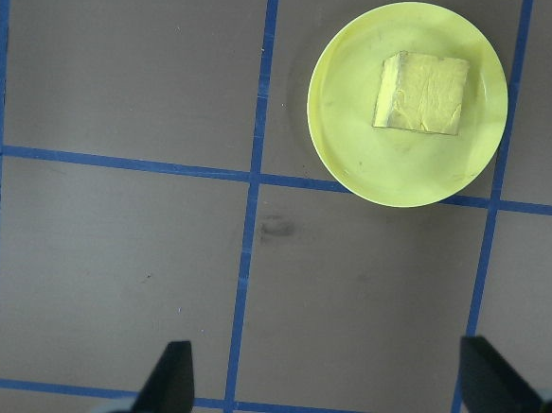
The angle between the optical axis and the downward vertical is 10°.
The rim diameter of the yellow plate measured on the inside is 18 centimetres.
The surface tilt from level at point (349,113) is 1°.
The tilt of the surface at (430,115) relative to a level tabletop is 1°.
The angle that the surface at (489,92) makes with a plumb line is 61°.
